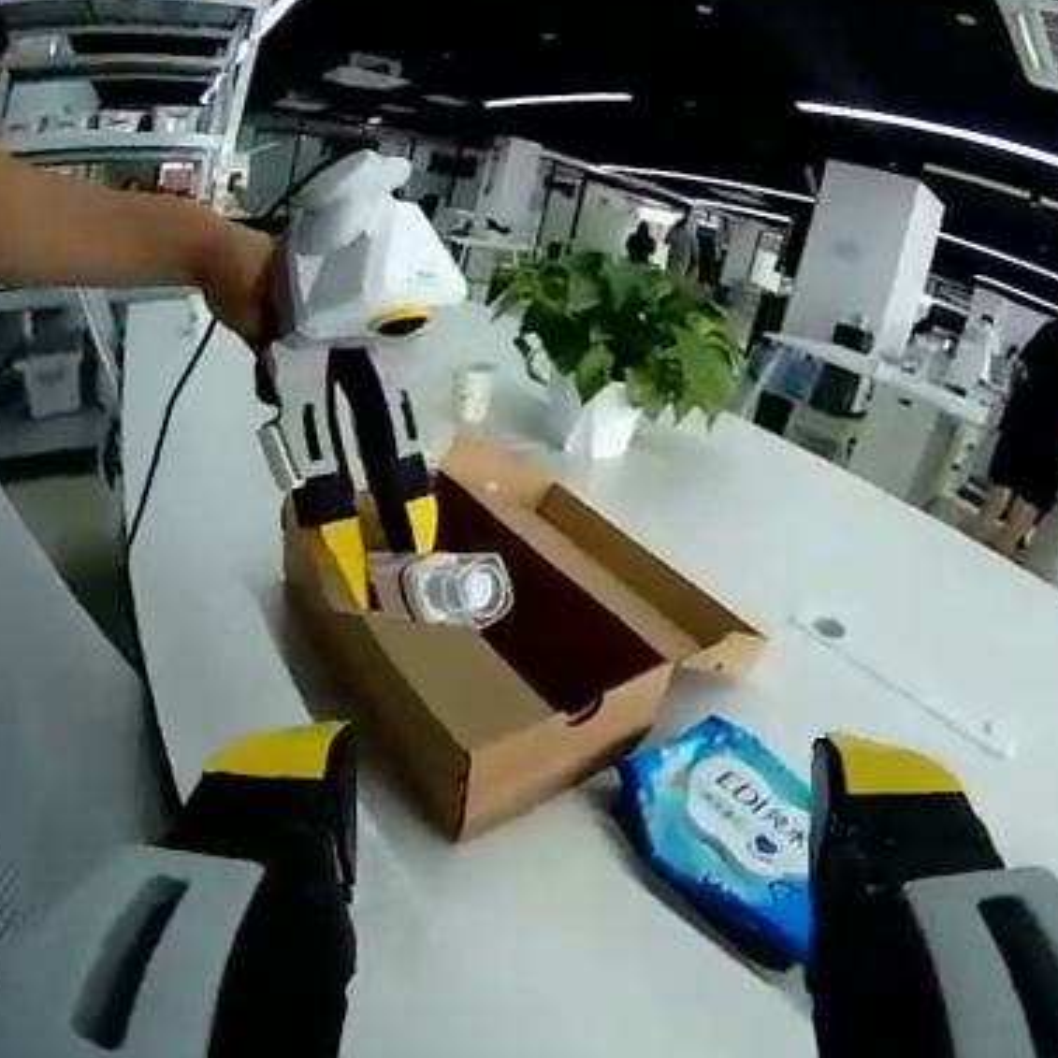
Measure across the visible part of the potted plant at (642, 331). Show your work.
Actual size: about 29.0 cm
Opposite edges: (531, 373), (718, 303)
Size in the image = sqrt((718 - 531)^2 + (373 - 303)^2) = 200 px
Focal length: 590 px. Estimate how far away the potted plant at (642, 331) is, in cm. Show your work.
Depth = focal length * actual size / size in the image = 590 * 29.0 / 200 = 85.5 cm
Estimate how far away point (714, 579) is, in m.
0.641
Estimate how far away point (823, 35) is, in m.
2.657
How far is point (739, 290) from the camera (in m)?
5.818
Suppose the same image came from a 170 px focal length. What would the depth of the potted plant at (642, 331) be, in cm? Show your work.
Depth = focal length * actual size / size in the image = 170 * 29.0 / 200 = 24.6 cm
